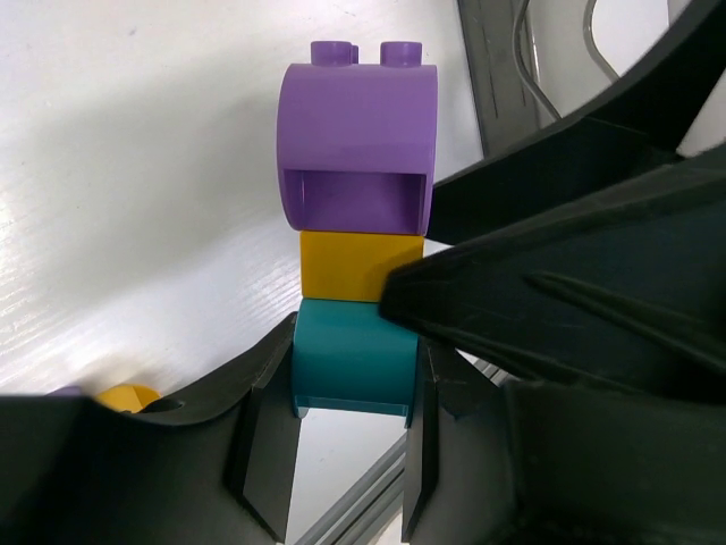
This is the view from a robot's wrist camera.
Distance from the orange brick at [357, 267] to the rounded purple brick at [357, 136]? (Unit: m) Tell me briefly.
~0.034 m
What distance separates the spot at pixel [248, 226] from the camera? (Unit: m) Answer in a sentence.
It's 0.214 m away.
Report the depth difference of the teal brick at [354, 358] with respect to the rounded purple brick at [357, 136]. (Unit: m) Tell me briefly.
0.022 m.
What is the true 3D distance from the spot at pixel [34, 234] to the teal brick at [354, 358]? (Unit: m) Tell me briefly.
Close to 0.137 m.
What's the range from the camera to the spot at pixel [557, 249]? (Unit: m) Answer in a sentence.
I'd estimate 0.091 m.
